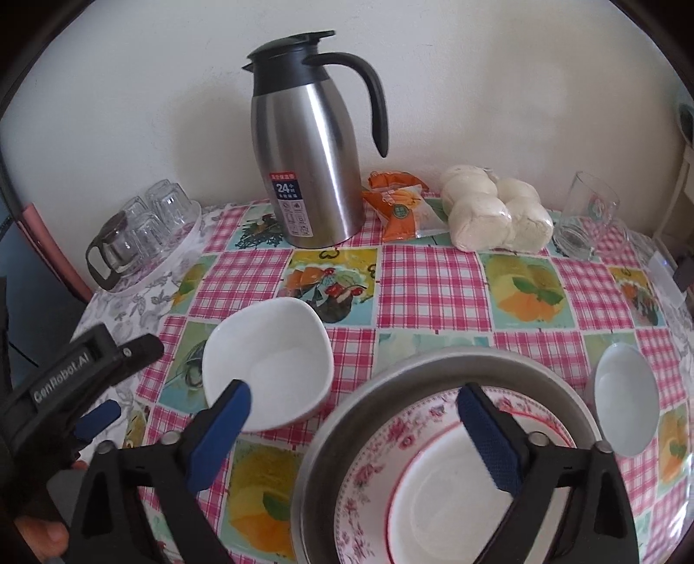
Pixel (267,160) is how far from the camera in millimeters?
Answer:
260mm
I'd like to know which is nearer the camera: pixel (194,453) or pixel (340,522).
Answer:
pixel (194,453)
If I'm looking through this camera, how far away is pixel (344,175) in millimeters?
Answer:
291mm
I'm trying to tell which is farther from the camera, pixel (455,295) or pixel (555,418).
Answer:
pixel (455,295)
Report the depth value at pixel (163,290). [millimeters]
Answer:
351mm
How far is pixel (344,175) away from pixel (555,418) in millimeters?
Answer:
323mm
